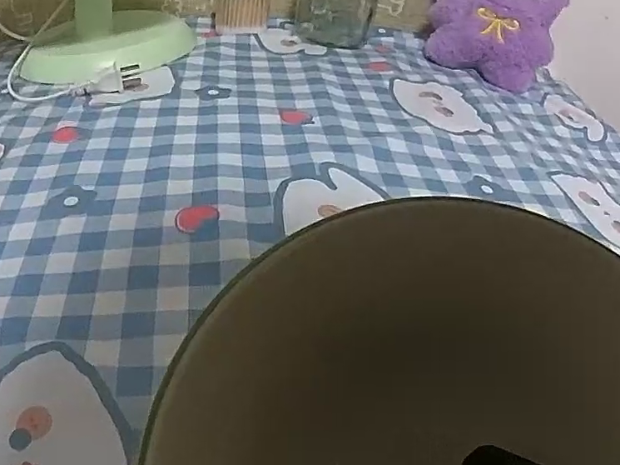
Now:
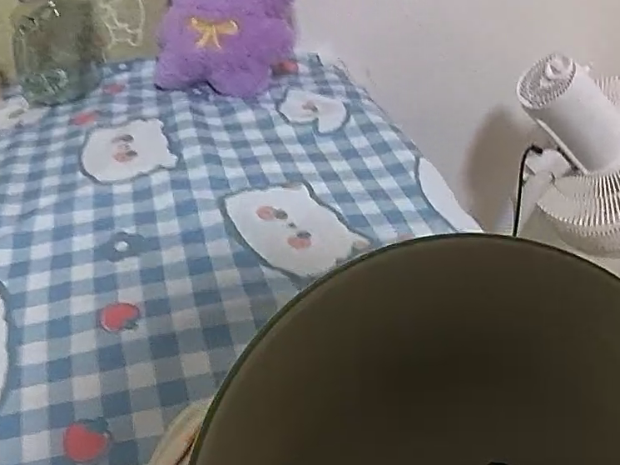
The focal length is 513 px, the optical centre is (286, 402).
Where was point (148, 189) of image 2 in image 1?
[482, 147]
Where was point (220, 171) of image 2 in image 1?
[533, 150]
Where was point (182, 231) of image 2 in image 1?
[532, 192]
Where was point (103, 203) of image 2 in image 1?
[446, 146]
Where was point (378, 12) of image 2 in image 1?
[595, 44]
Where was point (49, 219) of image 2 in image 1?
[400, 144]
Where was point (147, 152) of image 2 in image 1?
[461, 113]
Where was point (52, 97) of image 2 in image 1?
[331, 37]
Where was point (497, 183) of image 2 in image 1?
out of view
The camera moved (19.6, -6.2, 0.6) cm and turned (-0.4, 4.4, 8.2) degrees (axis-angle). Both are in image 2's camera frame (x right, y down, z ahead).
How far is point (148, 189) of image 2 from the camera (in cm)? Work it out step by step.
Same point in image 1: (482, 147)
Lens distortion: too large to triangulate
Depth: about 34.0 cm
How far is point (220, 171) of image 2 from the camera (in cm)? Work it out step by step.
Same point in image 1: (533, 150)
Lens distortion: too large to triangulate
Depth: about 35.7 cm
